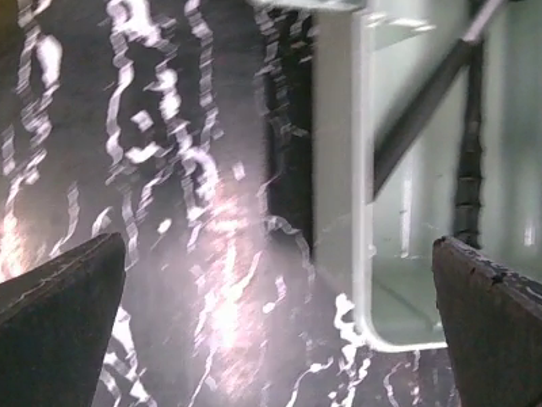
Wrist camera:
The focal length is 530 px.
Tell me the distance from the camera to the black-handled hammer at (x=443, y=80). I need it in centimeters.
Roughly 35.4cm.
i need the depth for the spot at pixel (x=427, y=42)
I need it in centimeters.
Somewhere near 36.5cm.
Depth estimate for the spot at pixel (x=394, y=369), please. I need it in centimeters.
Looks like 39.6cm.
